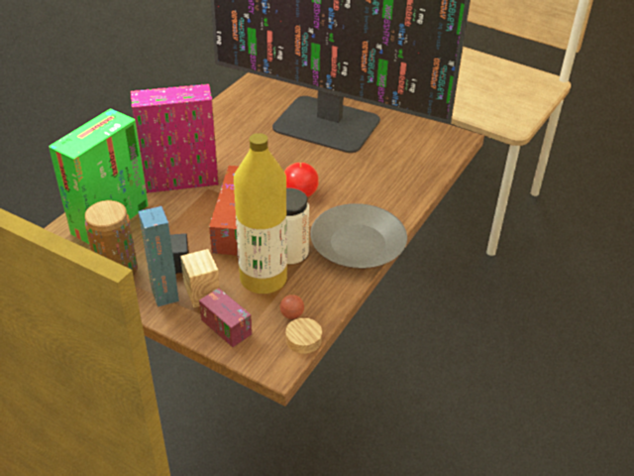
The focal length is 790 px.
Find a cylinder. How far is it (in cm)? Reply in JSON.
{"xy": [303, 335], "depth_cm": 134.4}
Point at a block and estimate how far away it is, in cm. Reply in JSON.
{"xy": [199, 275], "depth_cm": 137.0}
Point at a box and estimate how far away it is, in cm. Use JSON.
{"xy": [158, 255], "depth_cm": 134.0}
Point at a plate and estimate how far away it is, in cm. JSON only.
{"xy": [359, 235], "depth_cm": 156.6}
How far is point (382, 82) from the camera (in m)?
1.72
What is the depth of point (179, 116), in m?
1.55
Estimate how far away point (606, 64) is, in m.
3.54
